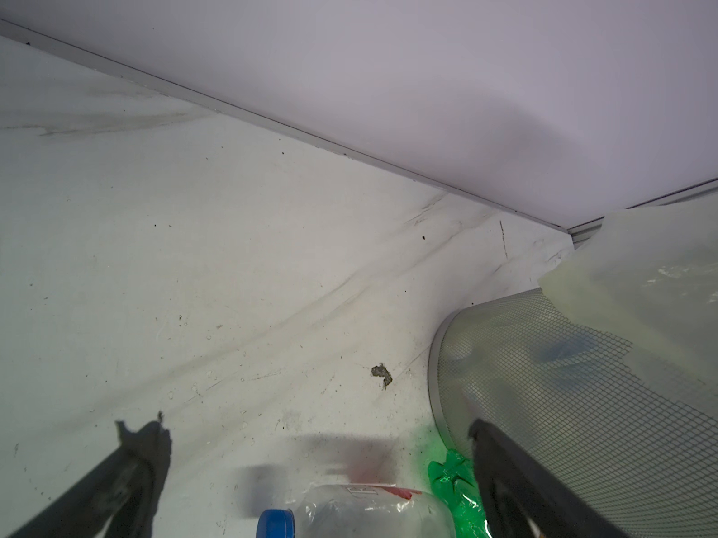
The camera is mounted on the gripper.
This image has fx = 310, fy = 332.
forward gap from fingertips along the tool axis to the bottle at pixel (404, 522): 0.082m.
the bottle at pixel (404, 522) left-right relation to gripper: Right.
EE-frame vertical error the bottle at pixel (404, 522): Down: 0.222m.
